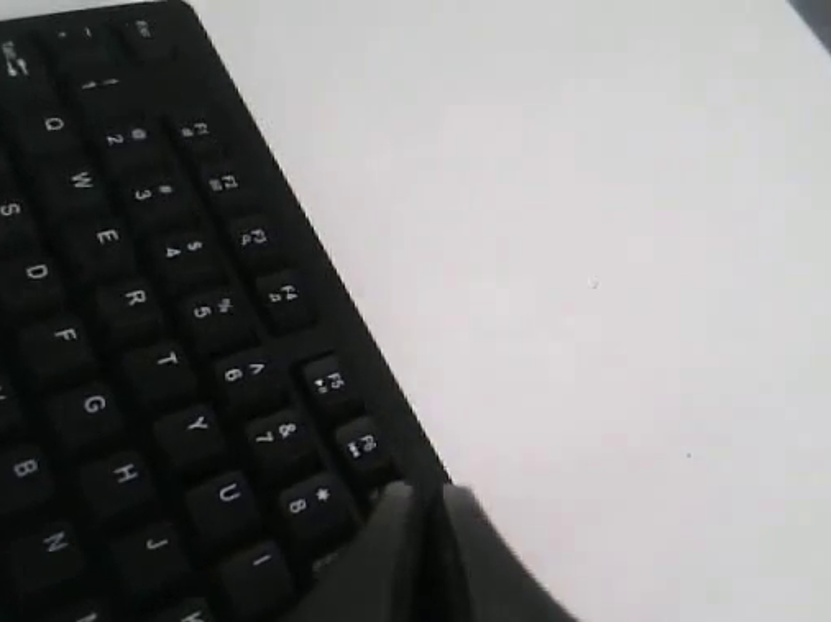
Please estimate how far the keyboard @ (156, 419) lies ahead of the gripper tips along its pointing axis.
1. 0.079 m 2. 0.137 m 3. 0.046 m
1.
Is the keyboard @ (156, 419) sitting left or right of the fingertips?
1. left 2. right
1.
